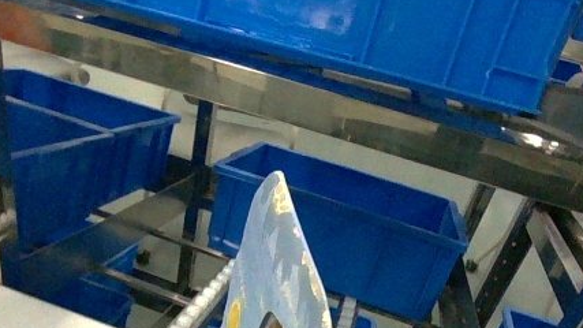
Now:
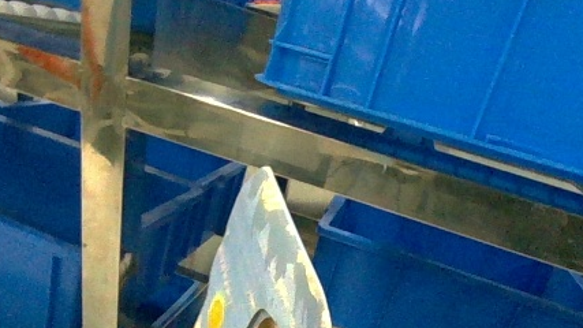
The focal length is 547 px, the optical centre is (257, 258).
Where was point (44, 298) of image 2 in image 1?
out of view
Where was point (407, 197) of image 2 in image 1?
[171, 75]
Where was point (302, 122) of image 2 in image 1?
[99, 22]
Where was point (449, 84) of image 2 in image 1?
out of view
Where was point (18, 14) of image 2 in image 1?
out of view
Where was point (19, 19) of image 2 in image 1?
out of view
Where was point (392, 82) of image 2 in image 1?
out of view
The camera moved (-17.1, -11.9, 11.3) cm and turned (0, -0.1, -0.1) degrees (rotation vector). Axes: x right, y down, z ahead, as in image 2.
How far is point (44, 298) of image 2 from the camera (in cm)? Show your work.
Same point in image 1: out of view, so can't triangulate
Depth by eye ≈ 63.4 cm
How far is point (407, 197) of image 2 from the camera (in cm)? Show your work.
Same point in image 1: (171, 75)
Lens distortion: small
Corrected for the turn = (171, 75) rotated by (0, 0.1, 0.1) degrees = (172, 75)
Disparity in x = 172 - 407 = -235 px
Pixels from centre = 172 - 257 = -85 px
Depth = (focal length × move right - pixels from centre × move ahead) / disparity = (547 × (-17.1) - (-85) × 11.3) / (-235) = (-9353.7 - (-960.5)) / (-235) = -8393.2 / (-235) = 35.7 cm
